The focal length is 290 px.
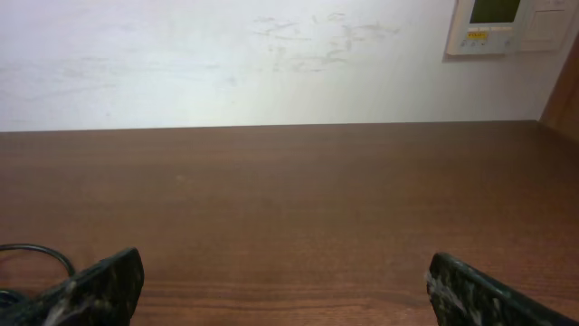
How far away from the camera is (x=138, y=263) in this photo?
0.307 ft

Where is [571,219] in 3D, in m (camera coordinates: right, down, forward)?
(0.349, 0.071, 0.357)

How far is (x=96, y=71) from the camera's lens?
566 millimetres

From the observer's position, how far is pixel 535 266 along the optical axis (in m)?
0.30

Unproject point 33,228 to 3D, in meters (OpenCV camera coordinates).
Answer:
(-0.318, 0.084, 0.364)

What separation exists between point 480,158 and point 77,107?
0.78 m

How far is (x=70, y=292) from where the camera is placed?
6.5cm

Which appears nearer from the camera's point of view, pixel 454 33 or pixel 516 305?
pixel 516 305

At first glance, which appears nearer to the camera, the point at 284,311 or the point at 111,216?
the point at 284,311

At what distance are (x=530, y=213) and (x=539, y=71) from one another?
37.1cm

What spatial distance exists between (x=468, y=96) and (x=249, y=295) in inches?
22.93

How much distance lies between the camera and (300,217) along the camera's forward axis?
37.1cm

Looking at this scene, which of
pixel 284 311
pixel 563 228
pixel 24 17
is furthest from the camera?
pixel 24 17

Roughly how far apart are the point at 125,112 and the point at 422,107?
2.040 ft

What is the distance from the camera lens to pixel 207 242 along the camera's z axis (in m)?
0.34

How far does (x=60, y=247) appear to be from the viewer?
0.34m

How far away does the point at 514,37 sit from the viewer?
530mm

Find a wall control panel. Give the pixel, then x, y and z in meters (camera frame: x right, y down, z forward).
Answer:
(511, 25), at (0.401, -0.243, 0.519)
